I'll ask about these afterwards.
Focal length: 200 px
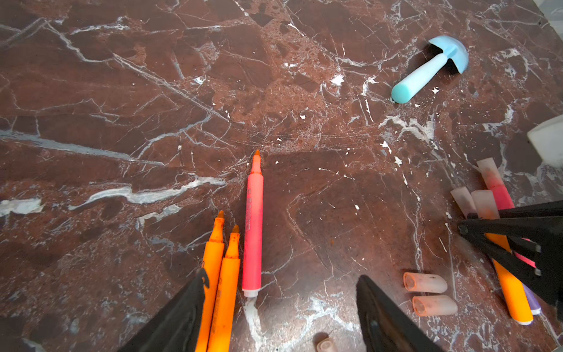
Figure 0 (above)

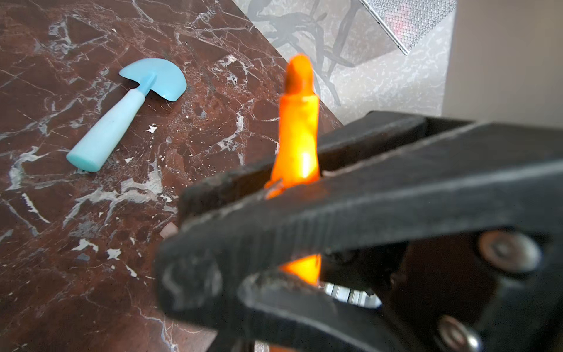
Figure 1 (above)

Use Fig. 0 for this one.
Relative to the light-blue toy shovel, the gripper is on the left.
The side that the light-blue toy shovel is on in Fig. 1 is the left.
